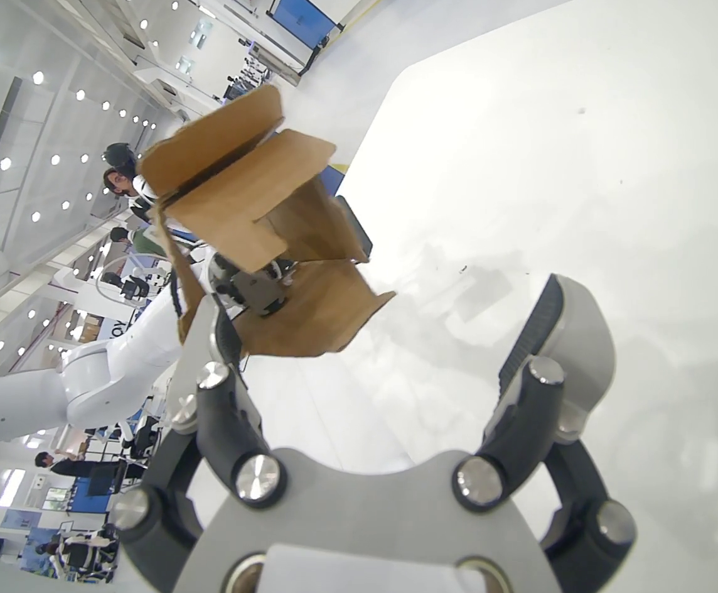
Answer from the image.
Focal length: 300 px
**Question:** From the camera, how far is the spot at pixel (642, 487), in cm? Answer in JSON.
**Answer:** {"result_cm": 18.3}

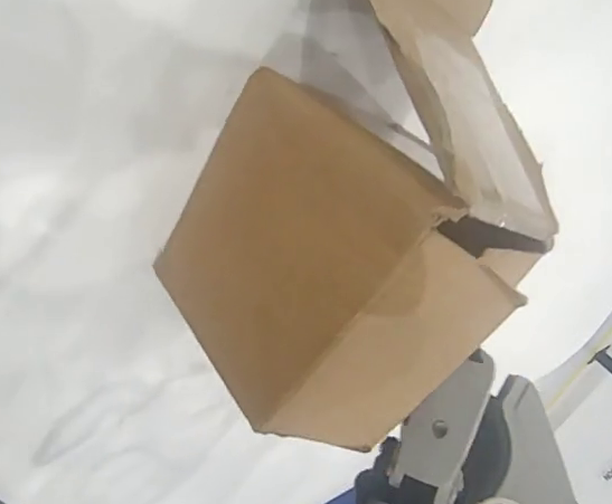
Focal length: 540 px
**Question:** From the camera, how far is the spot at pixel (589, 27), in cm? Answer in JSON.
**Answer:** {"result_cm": 26.7}

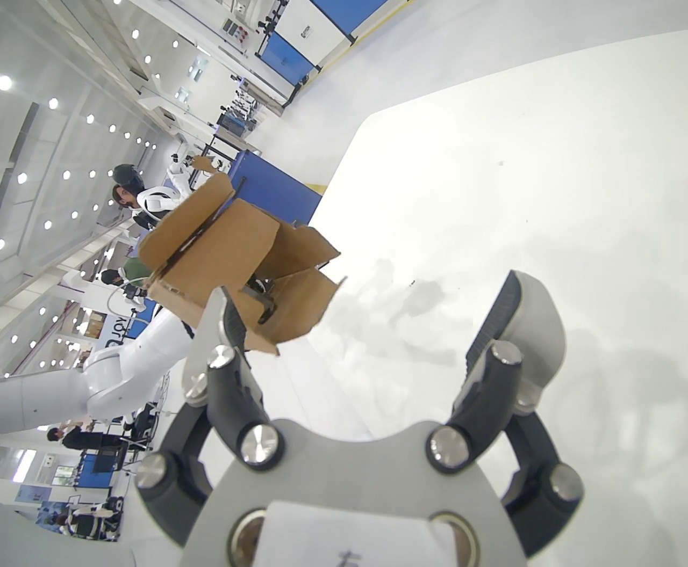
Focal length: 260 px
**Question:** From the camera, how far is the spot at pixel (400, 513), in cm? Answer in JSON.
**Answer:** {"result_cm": 4.6}

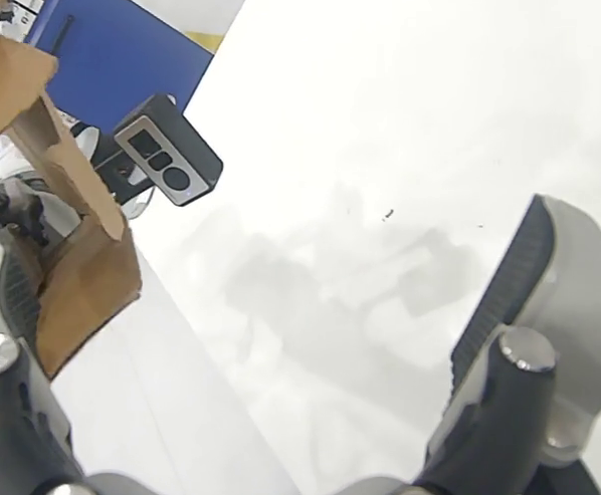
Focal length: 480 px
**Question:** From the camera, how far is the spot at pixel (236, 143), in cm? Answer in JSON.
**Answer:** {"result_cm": 58.8}

